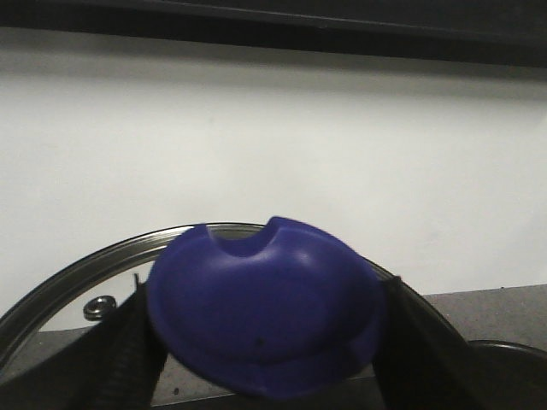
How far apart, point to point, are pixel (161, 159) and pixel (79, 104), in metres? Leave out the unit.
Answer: 0.075
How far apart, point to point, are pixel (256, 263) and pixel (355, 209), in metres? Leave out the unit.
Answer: 0.337
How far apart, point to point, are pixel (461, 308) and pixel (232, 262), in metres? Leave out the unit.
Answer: 0.498
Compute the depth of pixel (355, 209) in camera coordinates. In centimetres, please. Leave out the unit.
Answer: 44.2
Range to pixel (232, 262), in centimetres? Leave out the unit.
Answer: 11.6
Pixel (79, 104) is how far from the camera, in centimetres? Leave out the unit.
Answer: 32.3
